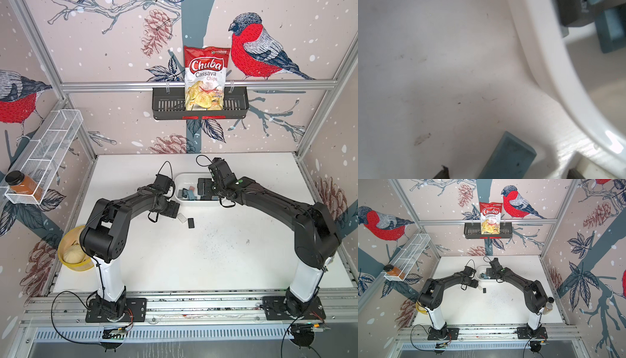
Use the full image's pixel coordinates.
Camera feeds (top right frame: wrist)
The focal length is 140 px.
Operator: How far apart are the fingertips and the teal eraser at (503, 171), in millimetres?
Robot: 5 millimetres.
